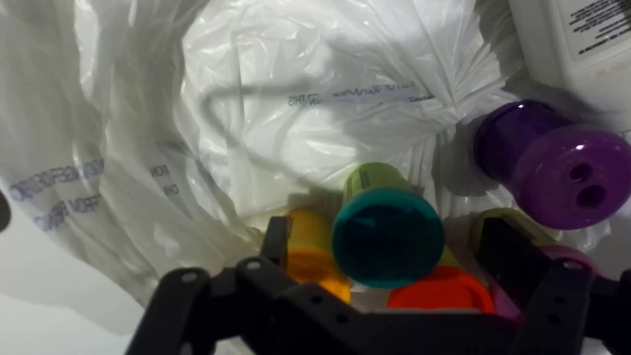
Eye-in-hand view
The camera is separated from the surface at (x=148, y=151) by 18.9 centimetres.
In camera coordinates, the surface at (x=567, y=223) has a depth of 15.8 centimetres.
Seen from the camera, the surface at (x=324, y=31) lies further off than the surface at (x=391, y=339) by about 9.5 centimetres.
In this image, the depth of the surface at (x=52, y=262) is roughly 24.4 centimetres.
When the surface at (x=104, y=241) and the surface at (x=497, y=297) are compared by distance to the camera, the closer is the surface at (x=104, y=241).
